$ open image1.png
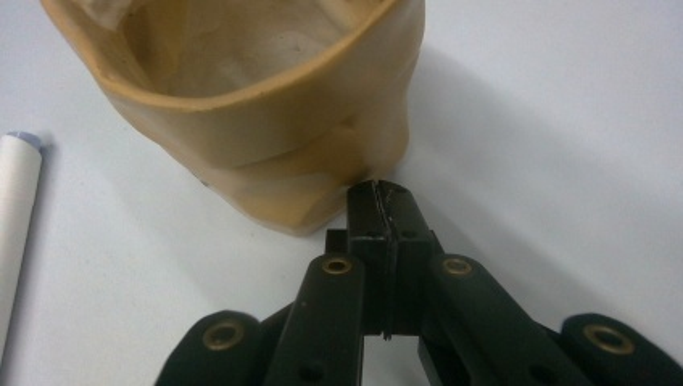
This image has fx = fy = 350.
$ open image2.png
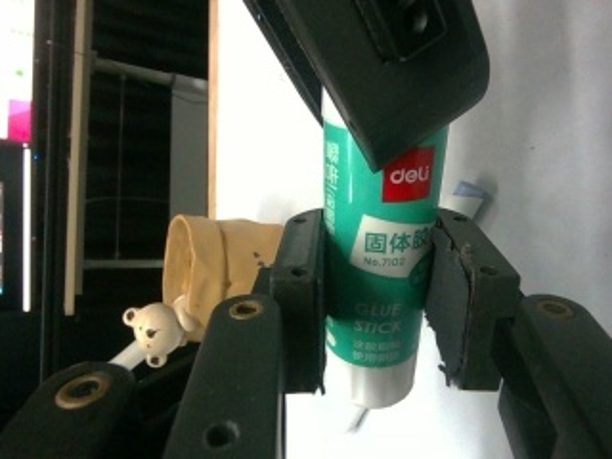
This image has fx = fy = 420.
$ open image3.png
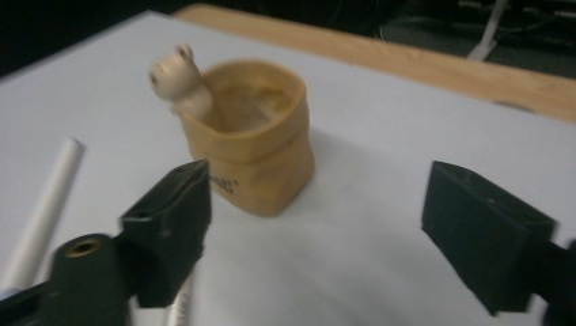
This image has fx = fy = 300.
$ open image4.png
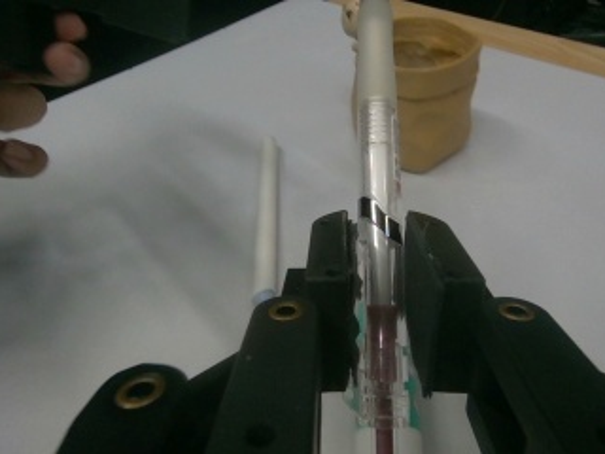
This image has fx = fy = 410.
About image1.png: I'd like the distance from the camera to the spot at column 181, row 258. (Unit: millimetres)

121

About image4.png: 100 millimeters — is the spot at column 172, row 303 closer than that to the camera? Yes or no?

No.

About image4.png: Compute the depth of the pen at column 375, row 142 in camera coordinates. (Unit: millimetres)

92

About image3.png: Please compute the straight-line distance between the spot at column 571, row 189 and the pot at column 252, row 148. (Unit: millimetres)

201

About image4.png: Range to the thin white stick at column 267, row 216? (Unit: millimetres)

258

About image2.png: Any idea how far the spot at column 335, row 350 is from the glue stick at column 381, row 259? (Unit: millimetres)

28

